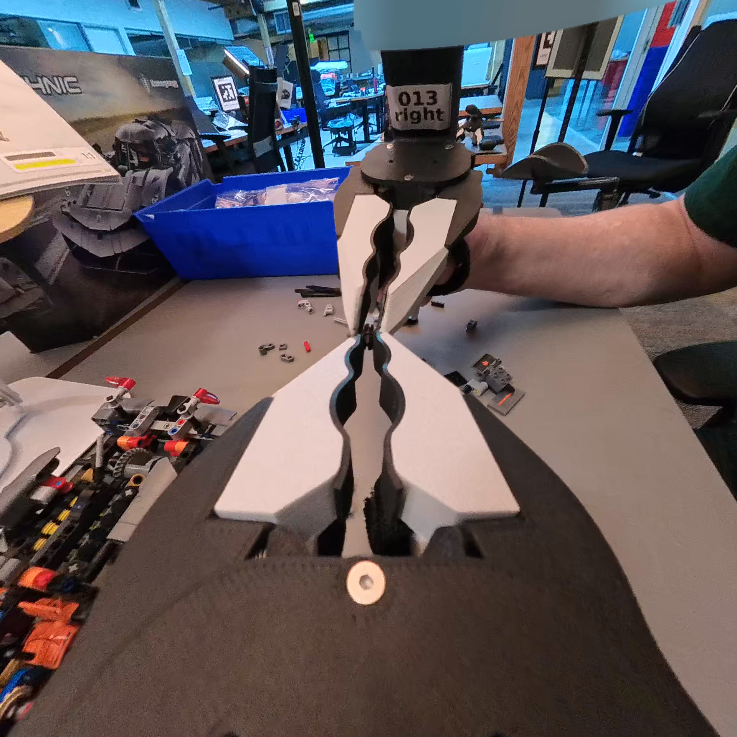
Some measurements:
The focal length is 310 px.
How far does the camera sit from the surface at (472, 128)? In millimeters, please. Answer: about 1511 mm
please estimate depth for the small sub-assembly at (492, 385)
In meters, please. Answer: about 0.261 m
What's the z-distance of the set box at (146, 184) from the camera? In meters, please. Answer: about 0.447 m
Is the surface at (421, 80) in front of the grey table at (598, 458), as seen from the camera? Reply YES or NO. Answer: YES
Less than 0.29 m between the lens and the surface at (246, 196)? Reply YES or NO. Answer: NO
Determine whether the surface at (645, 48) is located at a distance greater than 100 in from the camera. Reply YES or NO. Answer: YES
